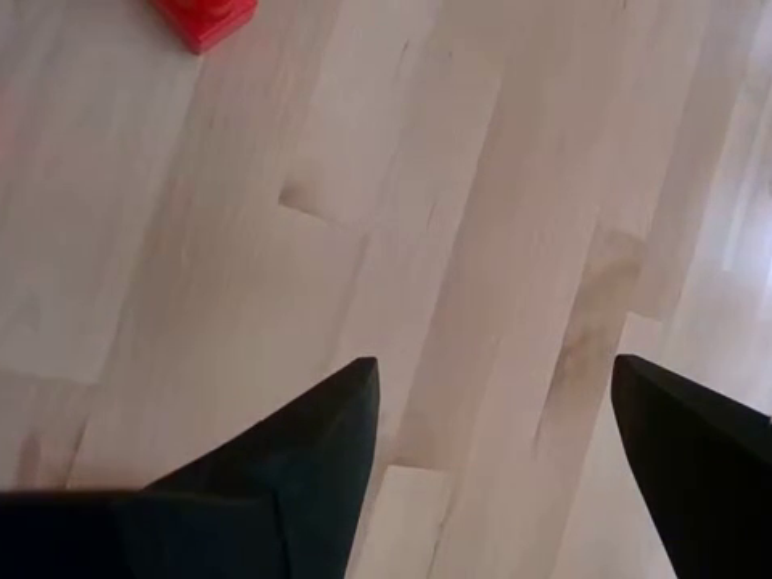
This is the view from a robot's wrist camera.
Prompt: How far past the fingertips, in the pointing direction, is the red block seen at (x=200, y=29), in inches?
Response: 5.3 in

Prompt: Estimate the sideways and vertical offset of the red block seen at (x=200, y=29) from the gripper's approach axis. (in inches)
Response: 4.3 in to the left, 3.1 in up

